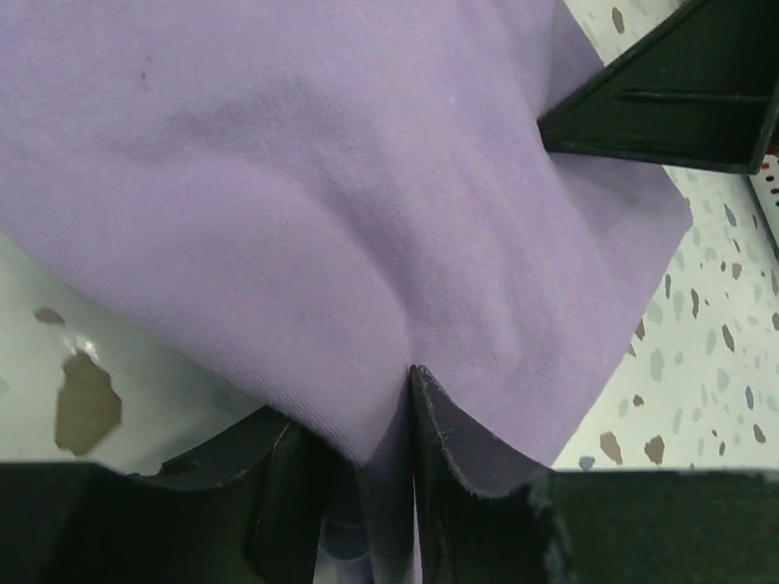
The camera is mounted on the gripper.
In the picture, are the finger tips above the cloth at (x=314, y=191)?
no

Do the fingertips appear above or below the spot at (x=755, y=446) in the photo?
above

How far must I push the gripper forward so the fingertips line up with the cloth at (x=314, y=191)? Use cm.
approx. 3.2 centimetres

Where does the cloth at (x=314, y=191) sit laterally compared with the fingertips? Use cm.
left 1.5 centimetres

